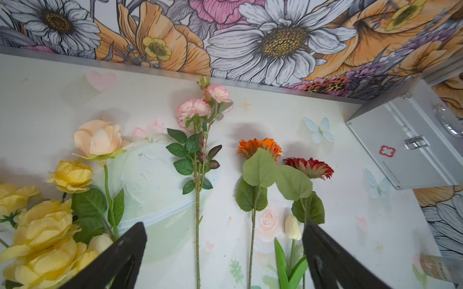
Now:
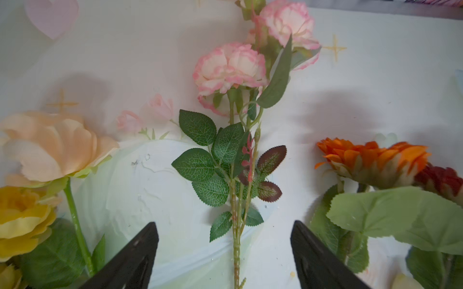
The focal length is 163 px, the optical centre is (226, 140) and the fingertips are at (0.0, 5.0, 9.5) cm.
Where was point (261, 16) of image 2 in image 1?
[207, 89]
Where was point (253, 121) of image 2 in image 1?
[205, 132]
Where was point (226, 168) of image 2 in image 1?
[192, 156]
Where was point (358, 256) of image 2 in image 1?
[262, 201]
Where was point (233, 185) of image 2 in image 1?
[195, 163]
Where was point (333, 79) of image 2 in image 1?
[246, 118]
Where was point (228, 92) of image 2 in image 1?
[193, 119]
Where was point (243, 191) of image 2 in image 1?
[201, 167]
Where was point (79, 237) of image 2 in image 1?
[105, 193]
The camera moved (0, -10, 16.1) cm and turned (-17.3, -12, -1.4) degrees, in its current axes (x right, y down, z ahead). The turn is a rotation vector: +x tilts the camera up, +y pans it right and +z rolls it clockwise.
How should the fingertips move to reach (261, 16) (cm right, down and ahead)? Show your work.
Same point in image 1: (207, 89)
Lens distortion: small
Without the rotation = (207, 89) rotated by (17.3, 12, 1.4) degrees = (243, 27)
Shift in x = 243 − 261 = -18 px
Pixels from centre = 243 − 226 = 17 px
Depth = (focal length × move right − pixels from centre × move ahead) / shift = (163 × 0 − 17 × 16.1) / (-18) = (0 − 273.7) / (-18) = -273.7 / (-18) = 15.2 cm
Right of the camera ≈ 3.3 cm
Down from the camera ≈ -10.8 cm
Offset = (right, down, depth) − fingertips = (3.3, -10.8, 15.2) − (0.0, 5.0, 9.5) = (3.3, -15.8, 5.7) cm
Would closing now pinch that exact spot? no
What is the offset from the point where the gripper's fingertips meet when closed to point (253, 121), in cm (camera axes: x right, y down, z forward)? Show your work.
Same point in image 1: (205, 132)
Lens distortion: small
Without the rotation = (205, 132) rotated by (17.3, 12, 1.4) degrees = (240, 80)
Shift in y = 80 − 121 = -41 px
Pixels from centre = 80 − 140 = -60 px
Depth = (focal length × move down − pixels from centre × move ahead) / shift = (163 × (-10) − (-60) × 16.1) / (-41) = (-1630 − (-966)) / (-41) = -664 / (-41) = 16.2 cm
Right of the camera ≈ 2.6 cm
Down from the camera ≈ -1.7 cm
Offset = (right, down, depth) − fingertips = (2.6, -1.7, 16.2) − (0.0, 5.0, 9.5) = (2.6, -6.7, 6.7) cm
Would closing now pinch that exact spot? no
